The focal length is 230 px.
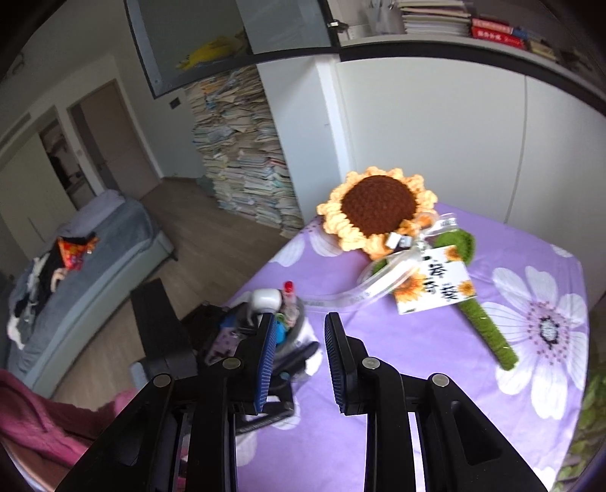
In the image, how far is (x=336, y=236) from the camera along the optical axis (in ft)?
1.352

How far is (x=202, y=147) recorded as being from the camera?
129.0 centimetres

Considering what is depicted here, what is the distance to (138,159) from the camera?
271.7 centimetres

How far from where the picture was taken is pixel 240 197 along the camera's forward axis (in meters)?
1.402

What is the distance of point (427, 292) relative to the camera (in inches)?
10.17

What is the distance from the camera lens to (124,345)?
973 mm

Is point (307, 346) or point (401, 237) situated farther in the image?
point (401, 237)

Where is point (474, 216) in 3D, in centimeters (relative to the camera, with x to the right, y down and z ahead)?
(33.8, -8.3, 36.0)

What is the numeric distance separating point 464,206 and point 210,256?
4.242ft

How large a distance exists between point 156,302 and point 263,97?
0.897 metres

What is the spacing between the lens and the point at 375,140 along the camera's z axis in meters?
0.602

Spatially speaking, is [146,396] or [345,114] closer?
[146,396]

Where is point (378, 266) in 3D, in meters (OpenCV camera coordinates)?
(0.105, 0.010, 0.303)

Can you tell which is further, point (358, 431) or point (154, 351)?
point (358, 431)

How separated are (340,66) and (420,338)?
0.676 meters

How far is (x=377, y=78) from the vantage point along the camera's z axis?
1.478ft

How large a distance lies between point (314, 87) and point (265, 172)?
59.9 centimetres
